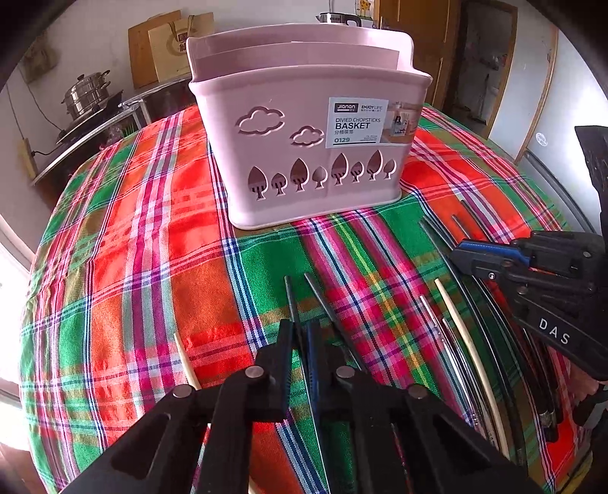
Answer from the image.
Point (117, 217) sits deeper in the scene than point (412, 320), by 57mm.
Point (141, 151) sits deeper in the scene than point (386, 217), by 96mm.
The image puts point (478, 403) at a depth of 93mm.
The depth of point (255, 367) is 79mm.
The z-distance from the camera to point (329, 231) is 162mm.
A string stretched from point (478, 403) to point (386, 217) would measure 149mm.
Going straight from point (412, 320) to point (141, 151) covers 396mm.
